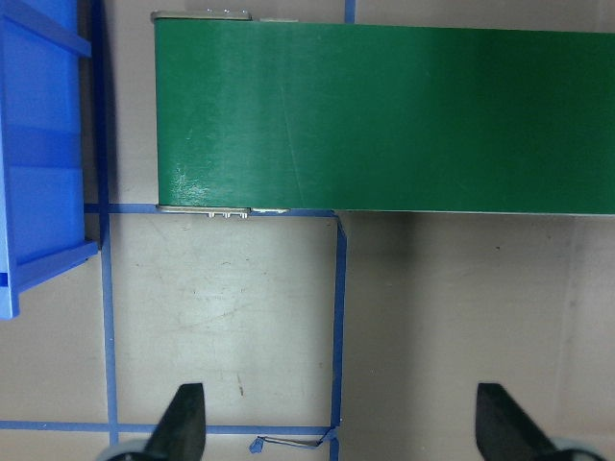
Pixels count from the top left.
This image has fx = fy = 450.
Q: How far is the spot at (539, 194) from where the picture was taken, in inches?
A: 15 in
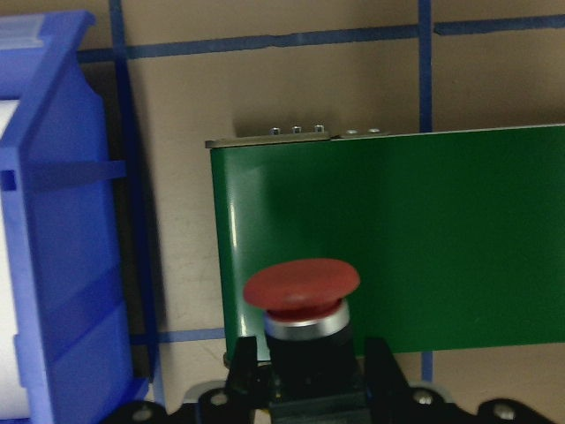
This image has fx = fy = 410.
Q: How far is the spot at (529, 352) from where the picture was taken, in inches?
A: 14 in
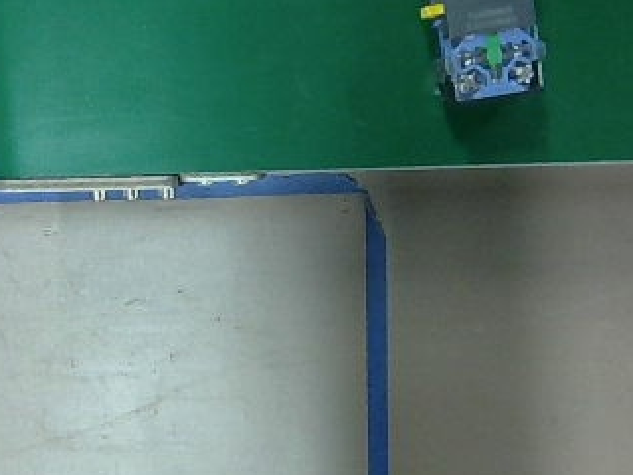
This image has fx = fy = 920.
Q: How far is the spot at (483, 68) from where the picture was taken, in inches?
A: 14 in
